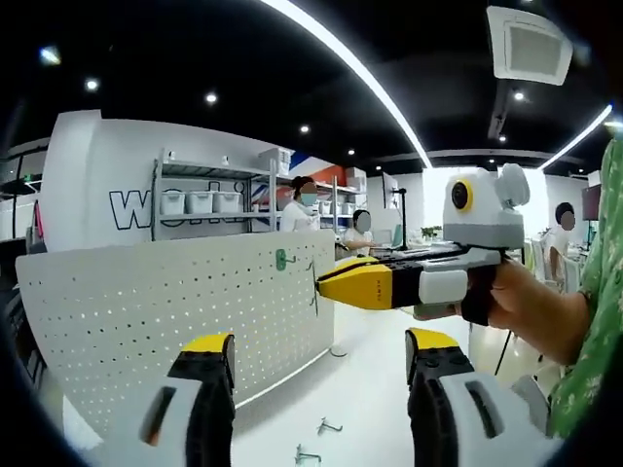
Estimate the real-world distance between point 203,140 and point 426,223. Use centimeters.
564.2
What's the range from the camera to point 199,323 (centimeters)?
27.7
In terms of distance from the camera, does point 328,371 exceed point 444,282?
yes
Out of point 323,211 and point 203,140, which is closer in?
point 203,140
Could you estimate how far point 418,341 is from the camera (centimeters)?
9.2
